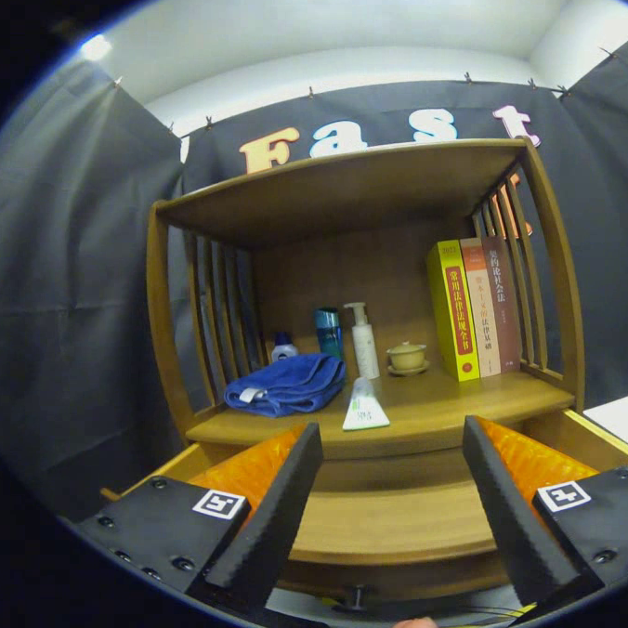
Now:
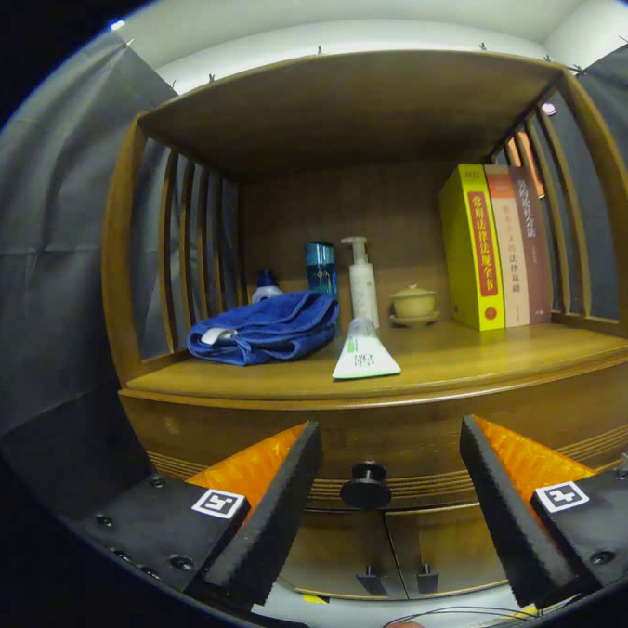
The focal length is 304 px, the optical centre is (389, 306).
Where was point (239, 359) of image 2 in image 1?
[270, 412]
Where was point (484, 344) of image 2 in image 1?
[461, 395]
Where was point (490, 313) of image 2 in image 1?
[466, 367]
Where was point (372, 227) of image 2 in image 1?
[369, 287]
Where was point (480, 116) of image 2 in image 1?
[458, 190]
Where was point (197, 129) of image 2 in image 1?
[212, 217]
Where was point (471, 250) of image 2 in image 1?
[449, 318]
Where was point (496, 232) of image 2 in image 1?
[470, 301]
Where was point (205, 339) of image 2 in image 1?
[243, 397]
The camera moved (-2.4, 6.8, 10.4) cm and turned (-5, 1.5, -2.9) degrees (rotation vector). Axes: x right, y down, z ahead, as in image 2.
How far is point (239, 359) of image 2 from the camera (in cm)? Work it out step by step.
Match in image 1: (270, 412)
Lens distortion: too large to triangulate
Depth ≈ 31.7 cm
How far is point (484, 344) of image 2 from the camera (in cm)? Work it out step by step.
Match in image 1: (461, 395)
Lens distortion: too large to triangulate
Depth ≈ 32.1 cm
